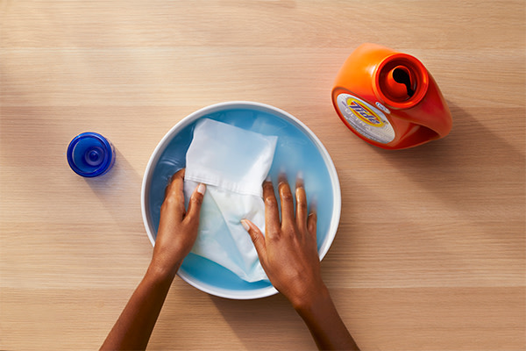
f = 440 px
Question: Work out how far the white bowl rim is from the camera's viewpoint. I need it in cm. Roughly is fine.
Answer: 66 centimetres.

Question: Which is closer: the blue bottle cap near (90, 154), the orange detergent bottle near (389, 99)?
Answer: The orange detergent bottle.

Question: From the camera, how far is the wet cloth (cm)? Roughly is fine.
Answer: 69 centimetres.

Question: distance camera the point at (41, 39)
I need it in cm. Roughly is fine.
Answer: 72 centimetres.

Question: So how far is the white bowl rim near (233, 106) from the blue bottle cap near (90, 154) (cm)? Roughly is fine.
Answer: 25 centimetres.

